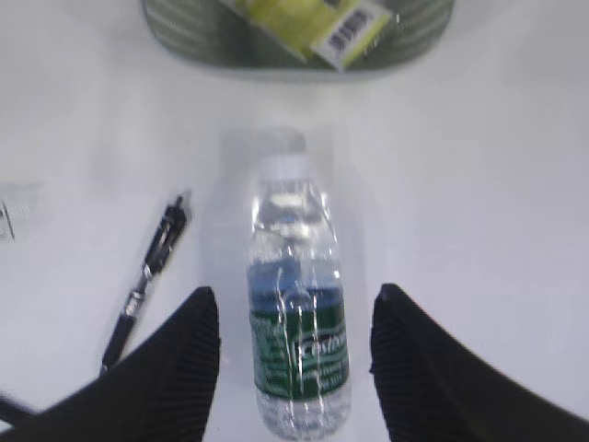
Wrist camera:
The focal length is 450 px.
What's the distance to pixel (239, 341) from the camera position? (Unit: centimeters) Return JSON. -> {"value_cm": 32.3}
Determine whether pixel (180, 75) is positioned at a distance of less than 20cm from the camera. Return JSON. -> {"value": false}
the depth at pixel (202, 145)? (Unit: centimeters) Return JSON. -> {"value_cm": 31.0}
Distance, pixel (229, 89) to pixel (239, 341)? (Unit: centimeters) Return JSON. -> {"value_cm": 17.6}
how far pixel (202, 145) from pixel (68, 214)
(Unit: centimeters) Return JSON. -> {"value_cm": 10.6}
